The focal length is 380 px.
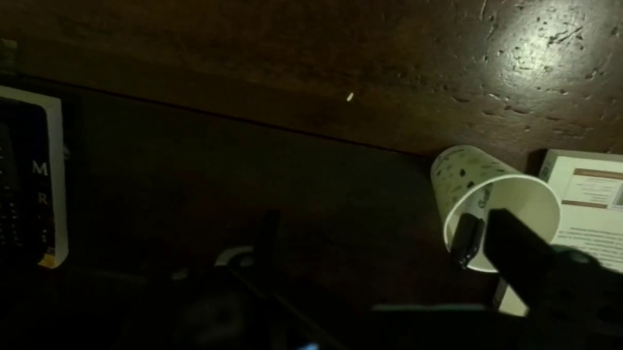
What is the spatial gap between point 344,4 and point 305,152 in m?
0.15

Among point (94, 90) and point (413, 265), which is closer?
point (94, 90)

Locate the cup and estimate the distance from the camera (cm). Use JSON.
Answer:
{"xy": [450, 177], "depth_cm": 33.7}

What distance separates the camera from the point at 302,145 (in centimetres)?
39.7

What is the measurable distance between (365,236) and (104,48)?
33.4 cm

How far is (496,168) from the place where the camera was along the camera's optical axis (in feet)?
1.00

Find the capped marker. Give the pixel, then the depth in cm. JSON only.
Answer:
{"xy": [468, 237], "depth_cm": 30.5}

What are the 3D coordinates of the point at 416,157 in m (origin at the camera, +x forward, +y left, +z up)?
(0.396, -0.110, 0.018)

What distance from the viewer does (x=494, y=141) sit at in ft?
1.27

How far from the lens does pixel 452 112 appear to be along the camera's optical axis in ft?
1.24

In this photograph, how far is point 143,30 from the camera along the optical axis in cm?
36.7

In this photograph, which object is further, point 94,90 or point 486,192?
point 94,90

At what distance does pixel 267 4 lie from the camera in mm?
353

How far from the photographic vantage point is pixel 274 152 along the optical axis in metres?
0.40

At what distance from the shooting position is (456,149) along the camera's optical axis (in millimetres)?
377

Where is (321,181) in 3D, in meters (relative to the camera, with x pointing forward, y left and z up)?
(0.411, -0.011, -0.008)

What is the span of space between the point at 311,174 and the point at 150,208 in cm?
19.1

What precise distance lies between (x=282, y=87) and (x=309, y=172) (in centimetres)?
9.3

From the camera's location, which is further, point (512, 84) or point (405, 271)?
point (405, 271)
